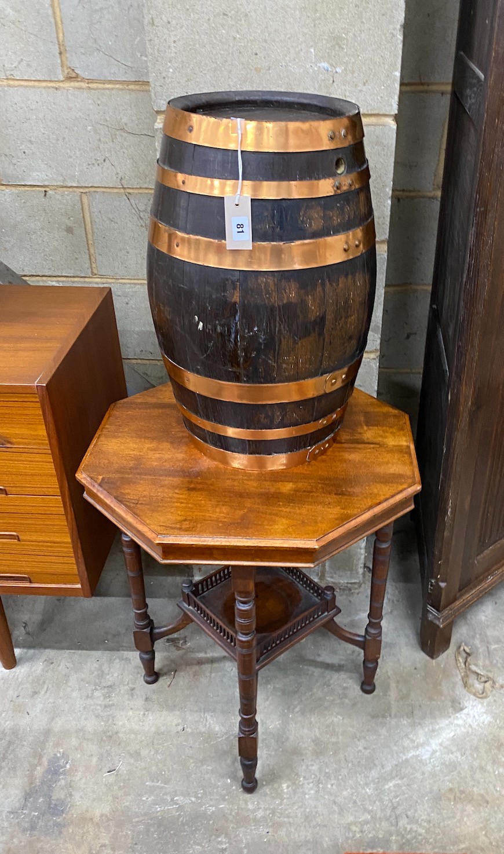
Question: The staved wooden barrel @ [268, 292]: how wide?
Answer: 1.1 ft.

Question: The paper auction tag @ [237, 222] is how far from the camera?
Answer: 4.3 ft.

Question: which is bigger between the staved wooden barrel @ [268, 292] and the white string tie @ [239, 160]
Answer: The staved wooden barrel.

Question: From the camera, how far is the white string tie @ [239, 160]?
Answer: 4.3 ft.

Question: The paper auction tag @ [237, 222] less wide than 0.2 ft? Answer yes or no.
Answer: Yes.

